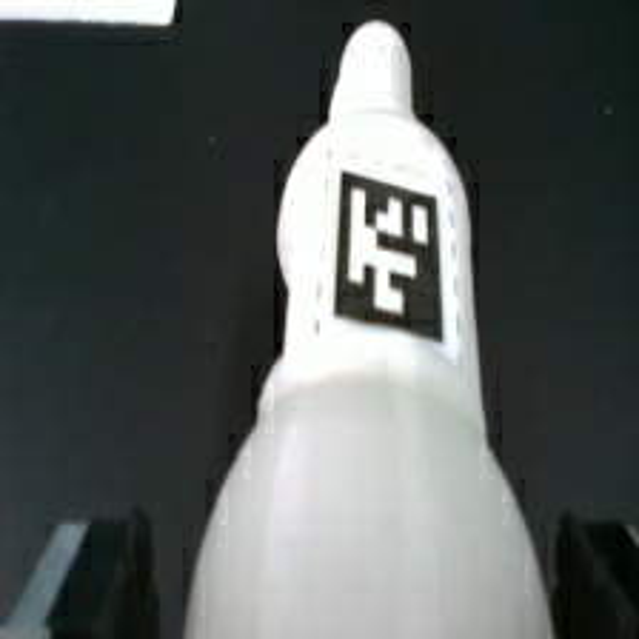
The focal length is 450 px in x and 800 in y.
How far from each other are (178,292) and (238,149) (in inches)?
1.30

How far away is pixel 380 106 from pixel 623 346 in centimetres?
7.7

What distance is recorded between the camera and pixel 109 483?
0.120 meters

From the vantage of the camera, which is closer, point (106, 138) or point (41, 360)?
point (41, 360)

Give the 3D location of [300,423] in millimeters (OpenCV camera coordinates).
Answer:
(-4, 9, 69)

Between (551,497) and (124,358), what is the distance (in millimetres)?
117

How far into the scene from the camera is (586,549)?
0.243 feet

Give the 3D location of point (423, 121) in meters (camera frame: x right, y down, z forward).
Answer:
(0.032, -0.035, 0.145)

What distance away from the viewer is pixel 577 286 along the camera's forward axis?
0.419ft

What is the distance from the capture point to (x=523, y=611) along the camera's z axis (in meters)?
0.062

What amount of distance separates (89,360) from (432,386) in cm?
10.2

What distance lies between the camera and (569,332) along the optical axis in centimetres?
12.4

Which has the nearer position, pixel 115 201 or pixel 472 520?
pixel 472 520

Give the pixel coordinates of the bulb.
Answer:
[366,372]

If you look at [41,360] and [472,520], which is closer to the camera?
[472,520]

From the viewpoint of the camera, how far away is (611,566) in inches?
2.80

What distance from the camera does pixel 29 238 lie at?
142 mm

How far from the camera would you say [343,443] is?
0.215 ft
